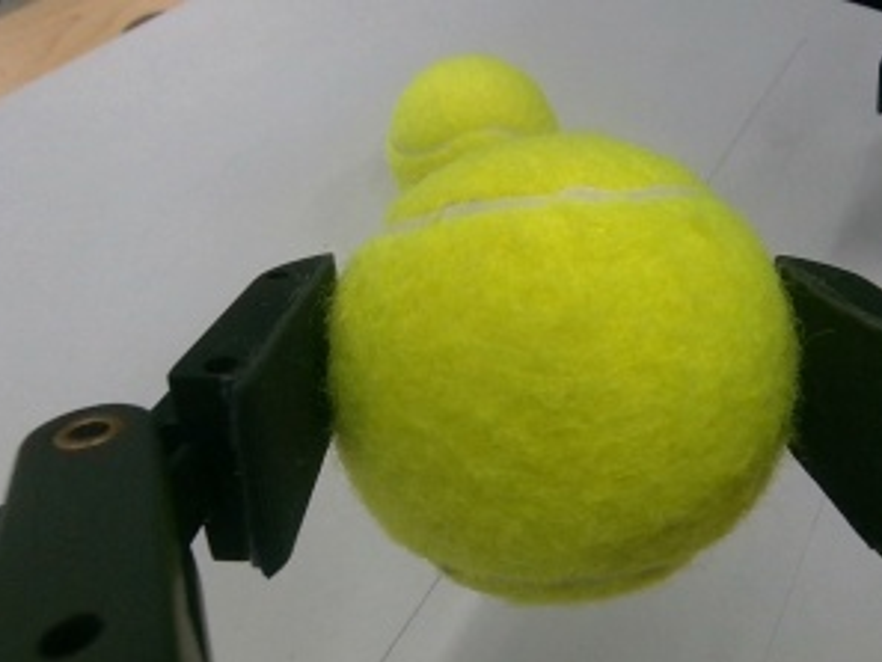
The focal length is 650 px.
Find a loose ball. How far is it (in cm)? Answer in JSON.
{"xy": [473, 114], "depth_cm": 22.0}
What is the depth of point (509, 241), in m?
0.080
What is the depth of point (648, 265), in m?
0.080
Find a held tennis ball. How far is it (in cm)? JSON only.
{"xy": [562, 363], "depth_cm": 7.7}
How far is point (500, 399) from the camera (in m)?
0.079
